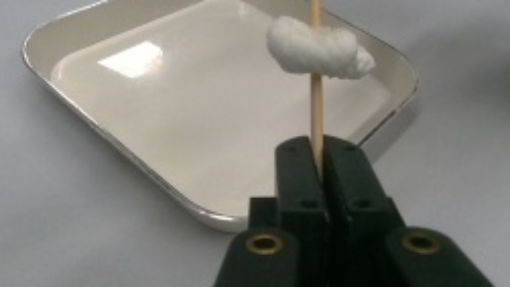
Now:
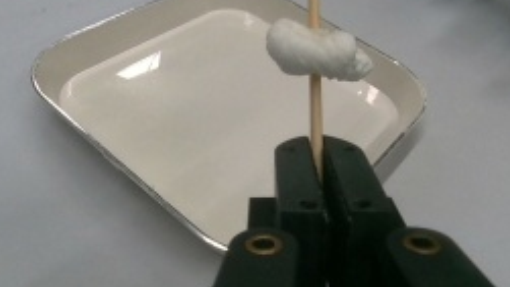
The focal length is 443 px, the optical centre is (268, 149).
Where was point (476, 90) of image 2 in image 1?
[470, 76]
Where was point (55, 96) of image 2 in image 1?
[50, 76]
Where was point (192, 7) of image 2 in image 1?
out of view
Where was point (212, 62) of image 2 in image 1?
[205, 45]
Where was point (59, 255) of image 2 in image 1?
[47, 224]
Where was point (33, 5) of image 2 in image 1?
out of view
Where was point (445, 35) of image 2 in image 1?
[440, 24]
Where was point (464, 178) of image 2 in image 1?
[457, 158]
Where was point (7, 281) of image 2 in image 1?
out of view
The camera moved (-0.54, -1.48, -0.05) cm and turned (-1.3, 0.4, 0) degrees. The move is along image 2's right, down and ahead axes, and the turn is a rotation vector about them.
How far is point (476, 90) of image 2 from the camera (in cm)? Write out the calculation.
In image 1: (470, 76)
Lens distortion: small
With the camera's turn undone = (470, 76) rotated by (1.3, -0.4, 0) degrees = (467, 66)
Disparity in y = 66 - 90 = -24 px
Pixels from centre = 66 - 149 = -83 px
Depth = (focal length * move down - pixels from centre * move ahead) / disparity = (443 * (-1.48) - (-83) * (-0.05)) / (-24) = (-655.64 - 4.15) / (-24) = -659.79 / (-24) = 27.5 cm
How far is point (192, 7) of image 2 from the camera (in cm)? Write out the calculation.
In image 1: out of view, so can't triangulate
Estimated depth ≈ 26.2 cm
